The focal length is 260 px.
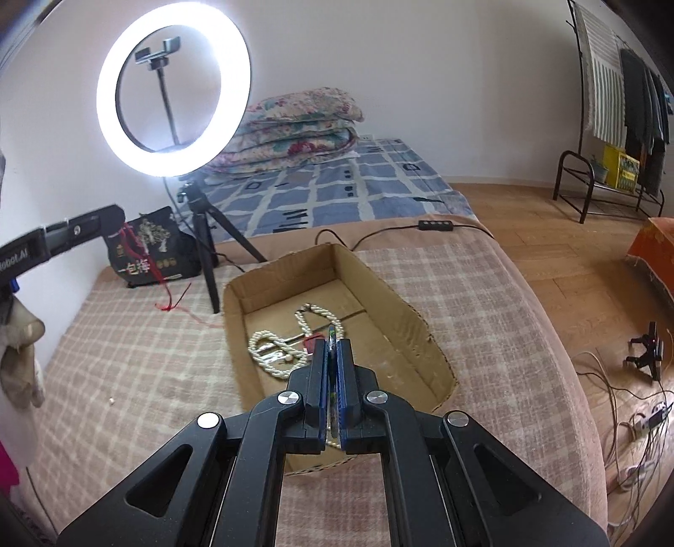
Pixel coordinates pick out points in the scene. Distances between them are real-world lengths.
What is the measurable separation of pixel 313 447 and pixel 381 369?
0.203 meters

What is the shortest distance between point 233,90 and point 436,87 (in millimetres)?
1416

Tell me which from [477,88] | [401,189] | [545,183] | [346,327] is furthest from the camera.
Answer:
[545,183]

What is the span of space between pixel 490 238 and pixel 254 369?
0.452 metres

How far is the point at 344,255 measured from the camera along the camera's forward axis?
0.346 m

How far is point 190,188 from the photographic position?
0.326 meters

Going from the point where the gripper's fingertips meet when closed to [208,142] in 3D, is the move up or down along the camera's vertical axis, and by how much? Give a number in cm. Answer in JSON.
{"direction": "up", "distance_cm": 20.9}

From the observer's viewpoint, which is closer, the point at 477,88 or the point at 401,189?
the point at 401,189

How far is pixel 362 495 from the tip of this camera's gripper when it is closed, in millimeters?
155

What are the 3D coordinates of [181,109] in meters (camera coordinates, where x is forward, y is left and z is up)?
(0.853, 0.693, 0.786)

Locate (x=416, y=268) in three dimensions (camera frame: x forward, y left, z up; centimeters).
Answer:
(38.1, -12.9, 1.7)

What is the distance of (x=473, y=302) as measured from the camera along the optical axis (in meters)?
0.307

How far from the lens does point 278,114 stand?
83.8cm

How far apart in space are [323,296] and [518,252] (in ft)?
3.110

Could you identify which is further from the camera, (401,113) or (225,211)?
(401,113)

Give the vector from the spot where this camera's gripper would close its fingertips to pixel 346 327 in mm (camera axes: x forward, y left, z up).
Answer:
(184, -16, -22)

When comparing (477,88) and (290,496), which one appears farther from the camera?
(477,88)

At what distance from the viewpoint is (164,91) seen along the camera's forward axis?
214 millimetres

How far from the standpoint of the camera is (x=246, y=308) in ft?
1.150

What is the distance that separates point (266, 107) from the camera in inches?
32.93

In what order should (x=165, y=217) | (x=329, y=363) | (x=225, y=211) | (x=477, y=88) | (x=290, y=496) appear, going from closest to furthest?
1. (x=329, y=363)
2. (x=290, y=496)
3. (x=165, y=217)
4. (x=225, y=211)
5. (x=477, y=88)

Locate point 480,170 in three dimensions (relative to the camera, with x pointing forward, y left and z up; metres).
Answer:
(1.384, -0.965, 0.716)

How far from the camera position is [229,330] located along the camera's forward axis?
0.266 m

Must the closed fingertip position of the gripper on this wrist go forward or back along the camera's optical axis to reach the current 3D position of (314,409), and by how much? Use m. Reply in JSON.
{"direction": "back", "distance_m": 0.055}

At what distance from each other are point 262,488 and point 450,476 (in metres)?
0.049

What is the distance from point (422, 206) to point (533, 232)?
85.5 centimetres

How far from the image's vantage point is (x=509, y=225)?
40.56 inches
